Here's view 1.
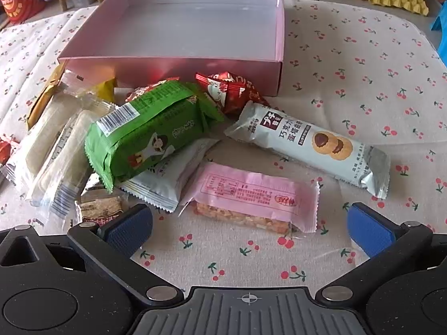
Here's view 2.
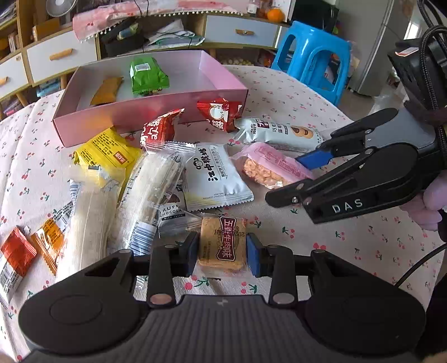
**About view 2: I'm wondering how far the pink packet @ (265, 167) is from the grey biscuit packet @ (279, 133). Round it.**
3in.

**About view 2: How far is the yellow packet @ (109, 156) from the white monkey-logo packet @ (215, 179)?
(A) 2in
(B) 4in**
B

